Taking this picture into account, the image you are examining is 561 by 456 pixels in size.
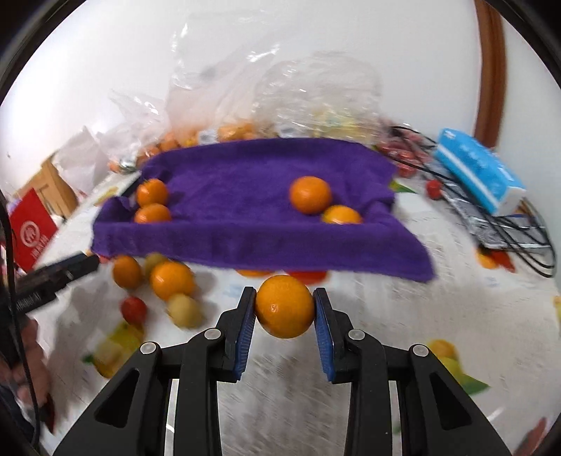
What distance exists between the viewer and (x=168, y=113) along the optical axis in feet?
0.907

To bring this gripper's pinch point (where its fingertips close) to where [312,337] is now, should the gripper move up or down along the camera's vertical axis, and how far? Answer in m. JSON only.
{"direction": "down", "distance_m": 0.031}

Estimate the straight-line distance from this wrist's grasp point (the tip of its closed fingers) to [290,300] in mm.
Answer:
28

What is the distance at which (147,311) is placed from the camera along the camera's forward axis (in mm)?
151

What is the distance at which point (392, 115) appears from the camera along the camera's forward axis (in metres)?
0.393

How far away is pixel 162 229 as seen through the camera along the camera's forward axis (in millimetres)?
172

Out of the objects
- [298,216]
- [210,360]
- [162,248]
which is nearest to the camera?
[210,360]

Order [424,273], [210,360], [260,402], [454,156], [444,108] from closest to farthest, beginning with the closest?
1. [210,360]
2. [260,402]
3. [424,273]
4. [454,156]
5. [444,108]

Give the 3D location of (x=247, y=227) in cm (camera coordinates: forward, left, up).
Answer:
(16.4, 2.9, 0.9)

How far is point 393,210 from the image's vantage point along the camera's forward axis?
0.737 feet

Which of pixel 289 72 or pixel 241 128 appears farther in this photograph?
pixel 241 128

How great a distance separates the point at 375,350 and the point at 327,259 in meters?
0.104

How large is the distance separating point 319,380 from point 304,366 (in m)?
0.014

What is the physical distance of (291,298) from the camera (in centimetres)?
10.3

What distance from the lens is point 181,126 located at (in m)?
0.337

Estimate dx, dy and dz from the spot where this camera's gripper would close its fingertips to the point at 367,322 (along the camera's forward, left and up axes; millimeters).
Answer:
(10, -58, -24)

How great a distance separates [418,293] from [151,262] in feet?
0.752

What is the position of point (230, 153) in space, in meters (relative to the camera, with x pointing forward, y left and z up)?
(0.317, 0.088, 0.137)

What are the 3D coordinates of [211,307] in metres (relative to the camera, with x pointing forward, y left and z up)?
(0.157, 0.058, -0.053)

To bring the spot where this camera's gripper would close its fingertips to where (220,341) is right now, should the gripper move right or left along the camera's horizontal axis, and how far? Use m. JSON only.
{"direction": "left", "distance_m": 0.026}

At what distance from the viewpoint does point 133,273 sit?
16.0 centimetres

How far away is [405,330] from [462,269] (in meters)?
0.096

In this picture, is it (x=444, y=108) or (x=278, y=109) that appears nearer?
(x=278, y=109)

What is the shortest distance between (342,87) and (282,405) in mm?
333

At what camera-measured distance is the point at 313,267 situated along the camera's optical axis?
17.3 cm

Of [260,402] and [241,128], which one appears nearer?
[260,402]
